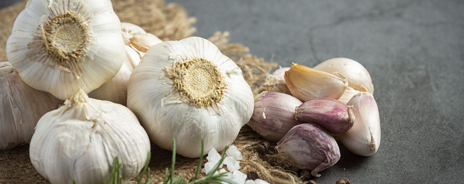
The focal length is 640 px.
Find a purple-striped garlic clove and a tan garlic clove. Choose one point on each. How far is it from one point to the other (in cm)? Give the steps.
Purple-striped garlic clove: at (310, 148), depth: about 29.0 cm
Tan garlic clove: at (363, 126), depth: about 30.0 cm
Difference across the image: about 2.8 cm
Depth difference = 30.0 - 29.0 = 1.0 cm
Distance = sqrt(difference across the image^2 + depth difference^2) = sqrt(2.8^2 + 1.0^2) = 3.0 cm
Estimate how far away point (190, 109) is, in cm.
28.1
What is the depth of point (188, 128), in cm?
28.1
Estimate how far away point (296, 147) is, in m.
0.292
